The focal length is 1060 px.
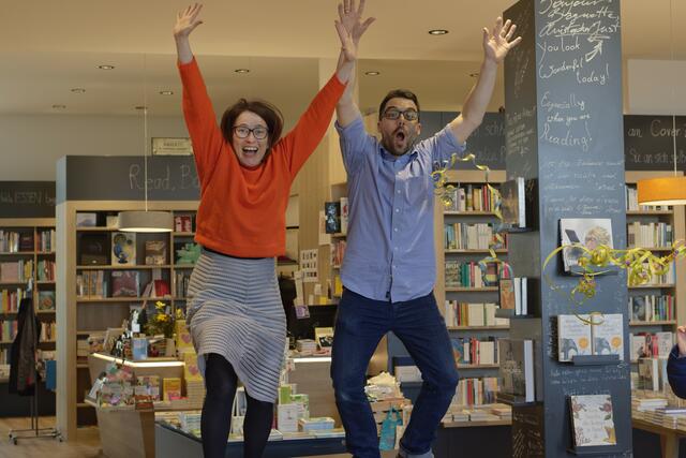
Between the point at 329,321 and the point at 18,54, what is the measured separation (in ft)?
15.7

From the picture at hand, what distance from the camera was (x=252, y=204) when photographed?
13.7ft

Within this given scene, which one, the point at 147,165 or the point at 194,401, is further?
the point at 147,165

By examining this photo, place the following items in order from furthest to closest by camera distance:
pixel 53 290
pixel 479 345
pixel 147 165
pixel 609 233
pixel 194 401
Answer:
pixel 53 290
pixel 147 165
pixel 479 345
pixel 194 401
pixel 609 233

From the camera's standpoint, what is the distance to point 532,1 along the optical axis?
6.06 metres

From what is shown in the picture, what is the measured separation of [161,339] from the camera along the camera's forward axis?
9.26 meters

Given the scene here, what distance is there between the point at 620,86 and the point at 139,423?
4.89 m

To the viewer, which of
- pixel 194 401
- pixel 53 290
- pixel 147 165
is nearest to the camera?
pixel 194 401

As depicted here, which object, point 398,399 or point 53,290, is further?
point 53,290

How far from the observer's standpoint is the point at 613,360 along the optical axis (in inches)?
233

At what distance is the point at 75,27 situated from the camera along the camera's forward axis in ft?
28.3

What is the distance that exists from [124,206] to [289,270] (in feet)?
8.65

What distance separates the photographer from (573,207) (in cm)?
601

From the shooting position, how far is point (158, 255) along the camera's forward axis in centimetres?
1323

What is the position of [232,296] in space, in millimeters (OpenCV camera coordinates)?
(-440, 268, 4219)

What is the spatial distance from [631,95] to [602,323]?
3650mm

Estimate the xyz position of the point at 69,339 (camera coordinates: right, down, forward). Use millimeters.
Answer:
(-3200, 1290, 12414)

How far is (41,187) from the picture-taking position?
48.3ft

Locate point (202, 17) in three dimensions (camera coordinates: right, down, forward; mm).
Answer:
(-1122, -1681, 8461)

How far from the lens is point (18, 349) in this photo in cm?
1188

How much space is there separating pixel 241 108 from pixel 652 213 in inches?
303

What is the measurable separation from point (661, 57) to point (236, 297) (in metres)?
7.50
